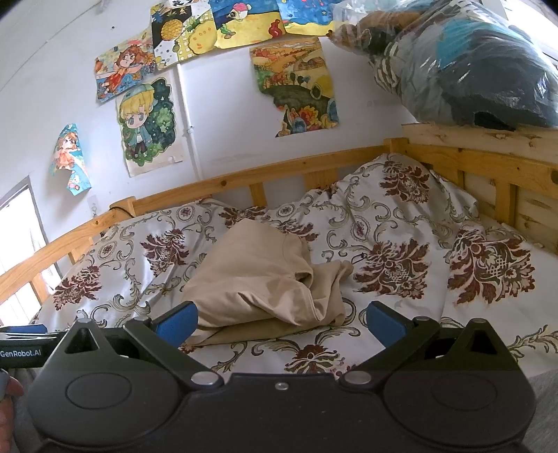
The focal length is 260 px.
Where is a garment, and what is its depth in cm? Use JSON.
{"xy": [256, 286], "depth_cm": 38.3}
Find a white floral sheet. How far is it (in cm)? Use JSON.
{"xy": [415, 241], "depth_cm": 47.5}
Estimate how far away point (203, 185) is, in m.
0.88
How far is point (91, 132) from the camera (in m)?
0.84
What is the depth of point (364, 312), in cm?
39.4
